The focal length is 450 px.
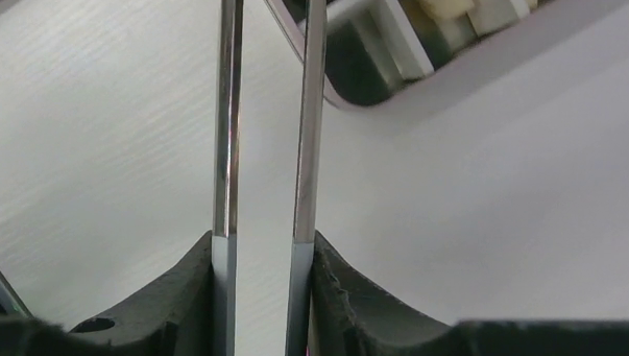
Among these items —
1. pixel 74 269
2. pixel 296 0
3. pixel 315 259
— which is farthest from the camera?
pixel 74 269

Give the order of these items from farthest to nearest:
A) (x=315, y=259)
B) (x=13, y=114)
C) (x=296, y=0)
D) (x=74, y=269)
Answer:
(x=74, y=269)
(x=13, y=114)
(x=296, y=0)
(x=315, y=259)

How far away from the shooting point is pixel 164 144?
0.864 feet

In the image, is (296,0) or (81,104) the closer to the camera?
(296,0)

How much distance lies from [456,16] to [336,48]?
0.207 feet

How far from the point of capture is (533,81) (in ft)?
0.876

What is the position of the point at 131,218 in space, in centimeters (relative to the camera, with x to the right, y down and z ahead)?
(-11.4, 2.5, 27.1)

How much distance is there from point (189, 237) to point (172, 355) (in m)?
0.216

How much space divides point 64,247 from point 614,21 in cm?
34.7

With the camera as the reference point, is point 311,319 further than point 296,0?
No

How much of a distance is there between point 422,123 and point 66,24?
0.214 meters

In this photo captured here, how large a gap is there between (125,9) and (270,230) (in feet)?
0.504

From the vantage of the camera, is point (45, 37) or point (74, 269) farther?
point (74, 269)

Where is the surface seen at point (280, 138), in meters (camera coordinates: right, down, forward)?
(-0.021, -0.023, 0.266)

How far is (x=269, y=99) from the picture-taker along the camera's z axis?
262 mm

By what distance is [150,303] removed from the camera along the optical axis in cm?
8.2

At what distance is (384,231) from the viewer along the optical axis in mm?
280

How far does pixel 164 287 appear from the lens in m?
0.092

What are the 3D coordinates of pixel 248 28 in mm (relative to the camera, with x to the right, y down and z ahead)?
(-38, -84, 254)

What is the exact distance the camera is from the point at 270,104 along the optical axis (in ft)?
0.860

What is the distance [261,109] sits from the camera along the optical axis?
26.2 centimetres

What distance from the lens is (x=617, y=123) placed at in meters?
0.274

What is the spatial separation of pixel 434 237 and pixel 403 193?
34mm
